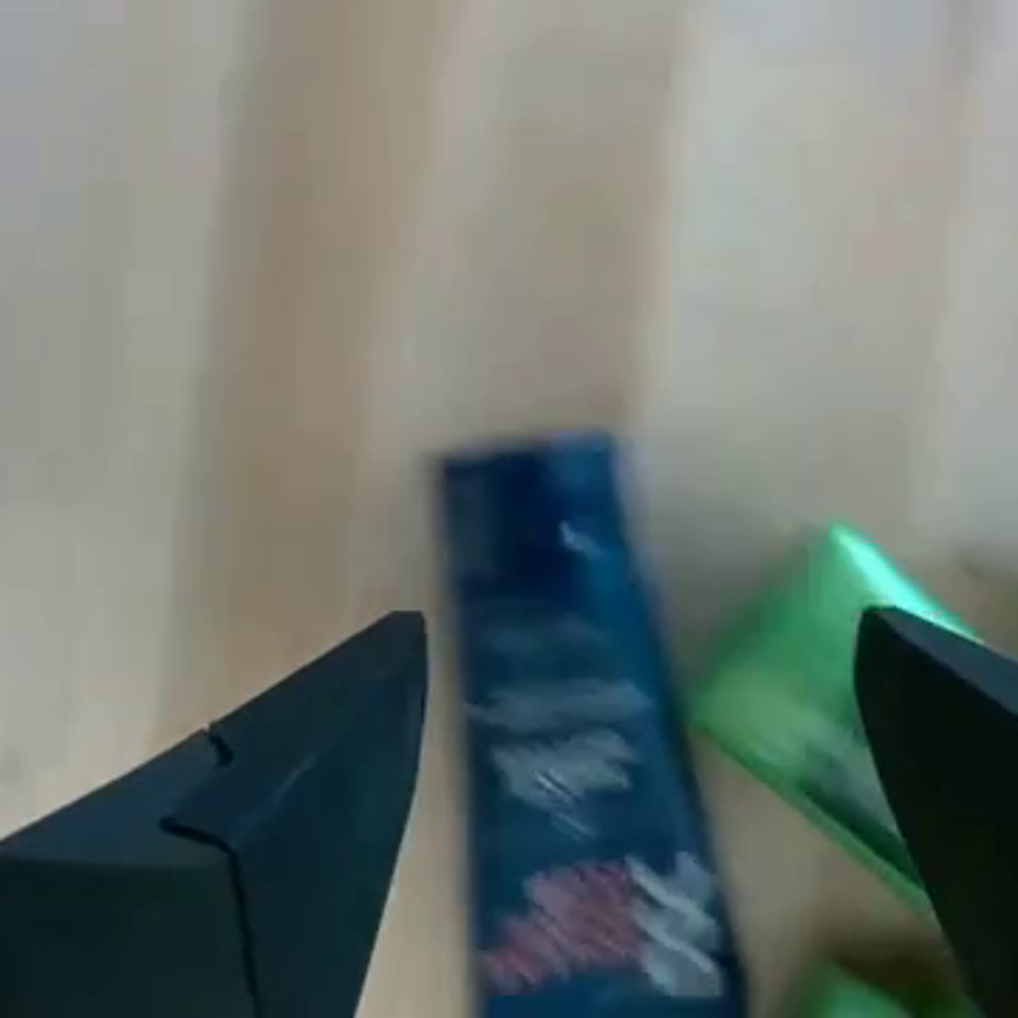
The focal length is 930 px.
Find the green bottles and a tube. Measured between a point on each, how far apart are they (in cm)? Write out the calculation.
Green bottles: at (810, 680), depth ≈ 12.6 cm
Tube: at (566, 739), depth ≈ 13.4 cm
Offset in the image plane ≈ 3.5 cm
Depth offset = 13.4 - 12.6 = 0.8 cm
Straight-line distance = √(offset in the image plane² + depth offset²) = √(3.5² + 0.8²) = 3.6 cm
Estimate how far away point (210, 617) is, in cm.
15.9
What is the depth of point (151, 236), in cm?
16.1
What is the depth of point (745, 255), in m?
0.15
